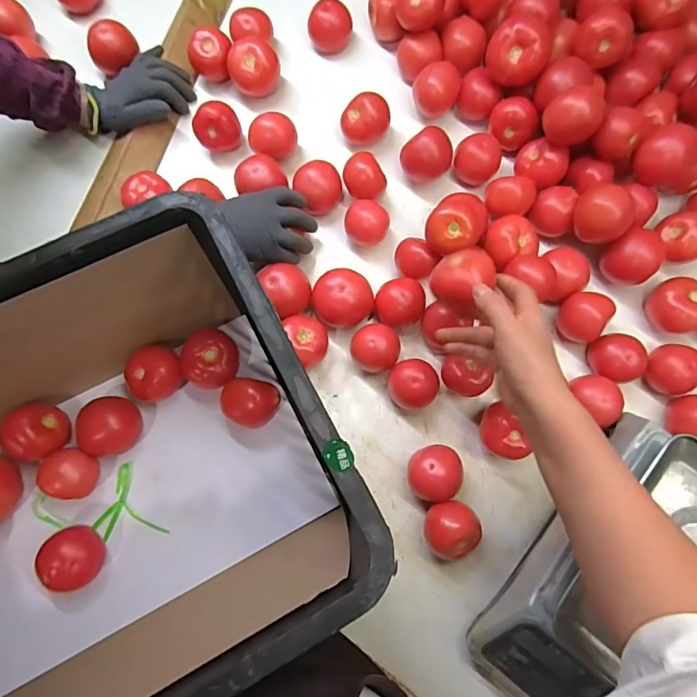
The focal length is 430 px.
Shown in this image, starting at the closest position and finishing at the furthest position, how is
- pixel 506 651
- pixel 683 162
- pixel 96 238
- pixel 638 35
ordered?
pixel 96 238 < pixel 506 651 < pixel 683 162 < pixel 638 35

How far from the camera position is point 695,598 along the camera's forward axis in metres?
0.284

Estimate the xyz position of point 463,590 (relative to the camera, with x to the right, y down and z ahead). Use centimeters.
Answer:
(14.1, 29.6, 52.4)

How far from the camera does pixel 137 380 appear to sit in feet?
1.654

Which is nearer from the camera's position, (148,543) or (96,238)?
(96,238)

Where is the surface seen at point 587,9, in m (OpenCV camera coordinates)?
(0.325, -0.461, 0.581)

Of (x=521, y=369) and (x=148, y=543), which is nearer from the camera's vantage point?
(x=521, y=369)

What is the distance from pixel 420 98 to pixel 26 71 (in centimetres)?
50.4

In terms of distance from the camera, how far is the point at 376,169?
1.868 feet

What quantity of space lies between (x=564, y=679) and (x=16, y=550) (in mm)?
622

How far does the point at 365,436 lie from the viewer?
0.561 metres

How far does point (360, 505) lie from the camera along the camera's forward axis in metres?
0.294

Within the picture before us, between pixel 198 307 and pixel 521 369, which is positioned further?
pixel 198 307

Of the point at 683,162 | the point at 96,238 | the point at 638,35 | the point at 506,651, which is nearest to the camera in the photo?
the point at 96,238

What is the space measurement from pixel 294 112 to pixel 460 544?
63.4cm

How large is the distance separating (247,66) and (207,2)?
16.6cm

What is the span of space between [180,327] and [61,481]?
0.701ft

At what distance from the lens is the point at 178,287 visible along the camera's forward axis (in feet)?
1.492

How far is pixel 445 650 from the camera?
1.698 ft

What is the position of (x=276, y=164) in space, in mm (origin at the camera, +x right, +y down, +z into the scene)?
(-99, -253, 589)

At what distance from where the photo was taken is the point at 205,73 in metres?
0.628

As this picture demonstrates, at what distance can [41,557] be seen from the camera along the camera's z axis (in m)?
0.451

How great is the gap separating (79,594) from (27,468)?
16.3 centimetres
